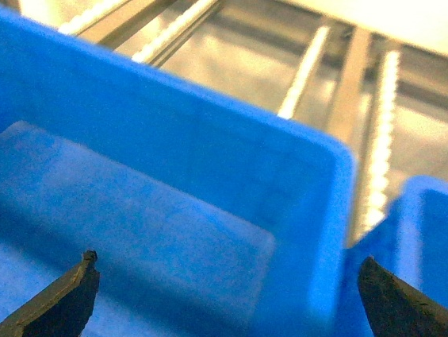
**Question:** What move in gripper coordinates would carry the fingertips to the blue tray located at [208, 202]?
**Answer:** 0.3 centimetres left, then 12.9 centimetres down, then 26.5 centimetres forward

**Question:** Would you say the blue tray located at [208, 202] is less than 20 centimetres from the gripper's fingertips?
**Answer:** No

